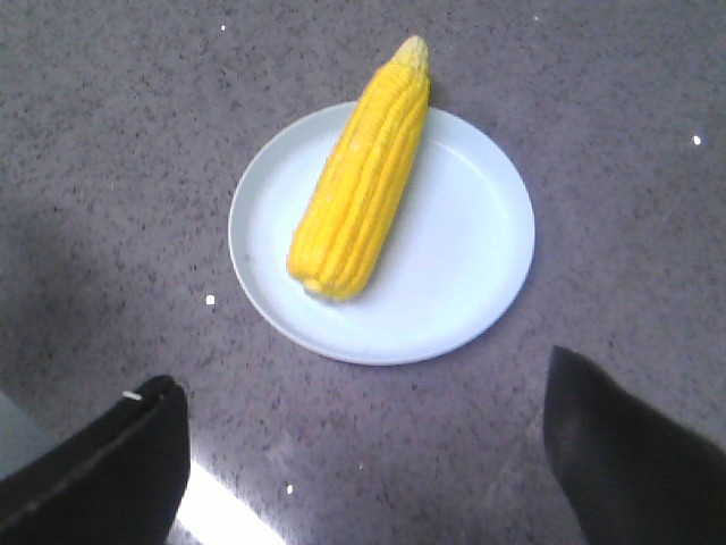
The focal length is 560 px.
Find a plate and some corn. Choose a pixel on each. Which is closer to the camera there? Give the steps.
Plate: at (452, 267), depth ≈ 34.5 cm
Corn: at (338, 237), depth ≈ 30.3 cm
Comparison: 30.3 < 34.5
Answer: corn
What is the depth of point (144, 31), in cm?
43.2
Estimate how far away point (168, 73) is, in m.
0.414
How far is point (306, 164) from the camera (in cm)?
37.4
